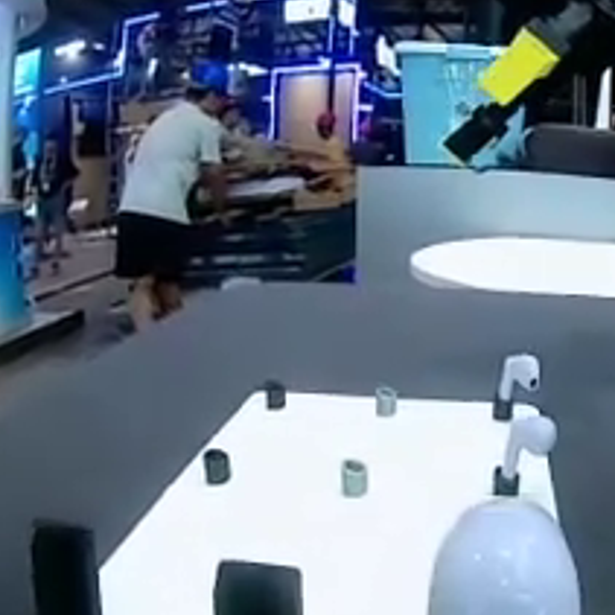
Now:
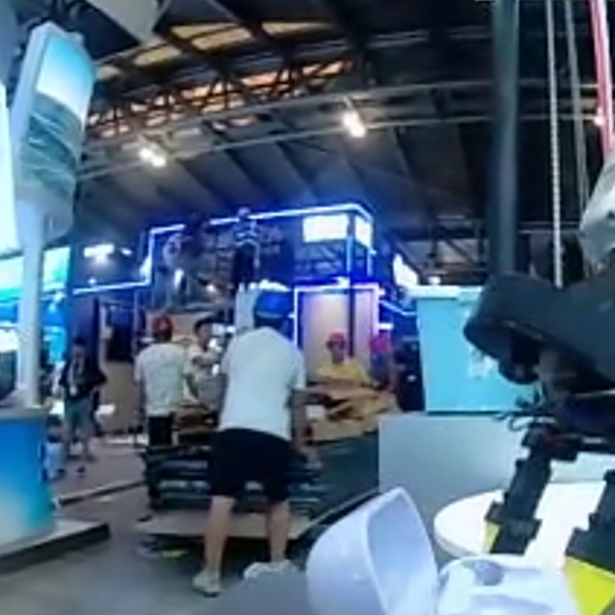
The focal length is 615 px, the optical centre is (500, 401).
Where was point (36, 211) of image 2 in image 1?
[7, 12]
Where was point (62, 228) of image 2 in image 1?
[33, 27]
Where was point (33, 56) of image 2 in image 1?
out of view
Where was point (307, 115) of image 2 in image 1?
out of view
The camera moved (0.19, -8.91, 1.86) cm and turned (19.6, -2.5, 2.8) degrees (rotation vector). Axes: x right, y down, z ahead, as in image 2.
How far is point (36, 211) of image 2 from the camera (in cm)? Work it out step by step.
In image 1: (7, 12)
Lens distortion: too large to triangulate
Estimated depth ≈ 270.7 cm
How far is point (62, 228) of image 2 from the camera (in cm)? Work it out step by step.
In image 1: (33, 27)
Lens distortion: too large to triangulate
Estimated depth ≈ 303.8 cm
